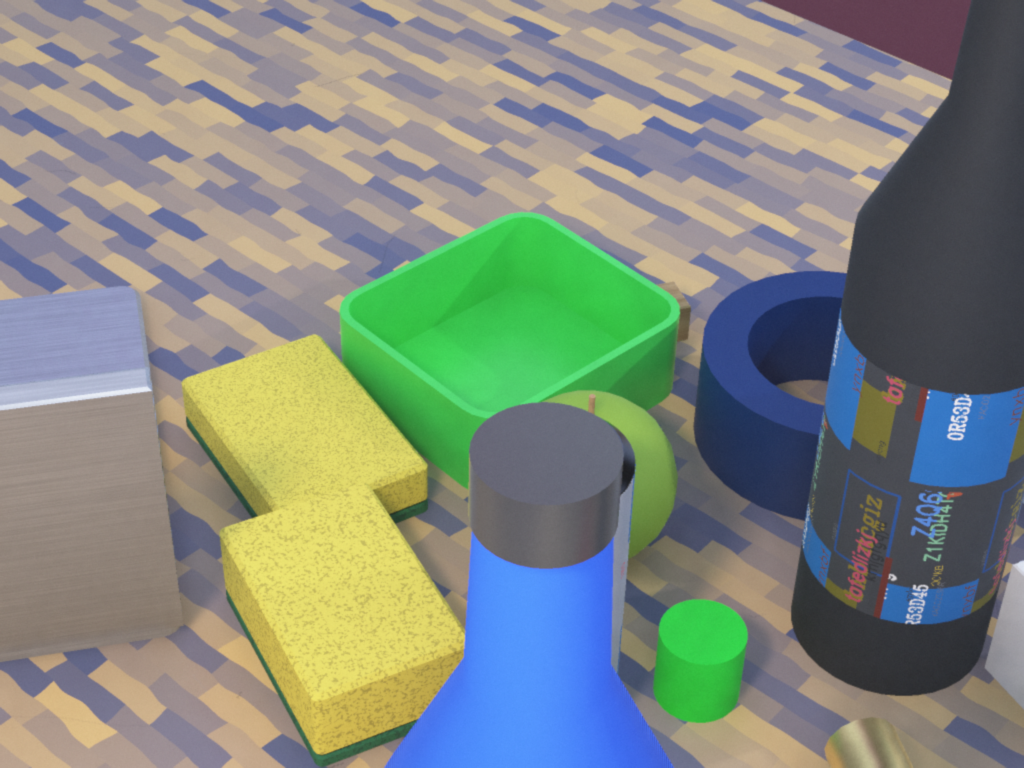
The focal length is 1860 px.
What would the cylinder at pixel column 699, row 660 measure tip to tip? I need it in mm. about 45 millimetres
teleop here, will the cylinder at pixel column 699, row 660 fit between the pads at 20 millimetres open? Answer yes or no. no
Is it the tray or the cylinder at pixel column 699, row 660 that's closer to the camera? the cylinder
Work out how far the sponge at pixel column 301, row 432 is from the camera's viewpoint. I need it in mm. about 779 millimetres
